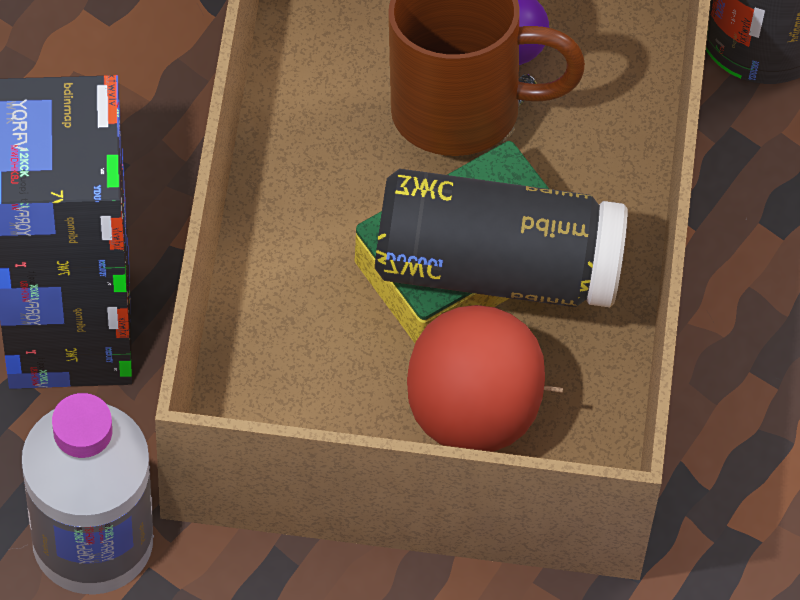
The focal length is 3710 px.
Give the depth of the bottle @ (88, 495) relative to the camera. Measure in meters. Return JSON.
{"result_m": 1.89}
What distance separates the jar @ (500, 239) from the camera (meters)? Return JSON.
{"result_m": 1.98}
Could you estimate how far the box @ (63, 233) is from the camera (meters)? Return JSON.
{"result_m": 1.88}
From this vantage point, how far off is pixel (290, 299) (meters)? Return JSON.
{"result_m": 2.06}
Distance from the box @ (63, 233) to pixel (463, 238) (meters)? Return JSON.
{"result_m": 0.22}
